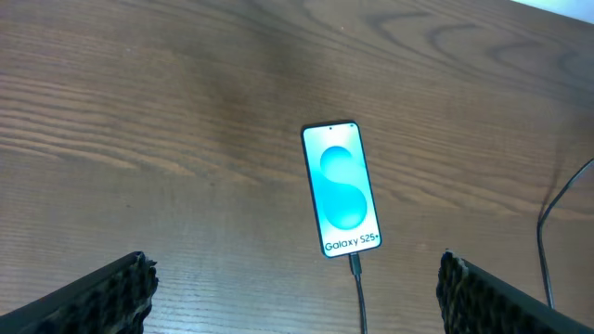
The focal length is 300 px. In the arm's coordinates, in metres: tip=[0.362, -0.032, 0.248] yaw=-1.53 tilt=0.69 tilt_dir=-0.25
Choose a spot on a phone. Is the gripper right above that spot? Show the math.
Phone: pixel (349, 233)
Where the gripper would land: (245, 241)
Error right in the picture ≈ 0.121 m
Error up in the picture ≈ 0.010 m
Picture right, in the arm's axes = (cos(yaw), sin(yaw)) = (cos(-1.53), sin(-1.53)) = (0.041, -0.999)
Picture up, in the arm's axes = (-sin(yaw), cos(yaw)) = (0.999, 0.041)
Move = error right × picture right + error up × picture up = 0.121 × (0.041, -0.999) + 0.010 × (0.999, 0.041) = (0.015, -0.120) m
Target = tip + move = (0.362, -0.032) + (0.015, -0.120) = (0.377, -0.152) m
Length of the move = √(0.015² + (-0.120)²) = 0.121 m
Lined up (within 0.02 m)? 0.121 ≥ 0.02, so no
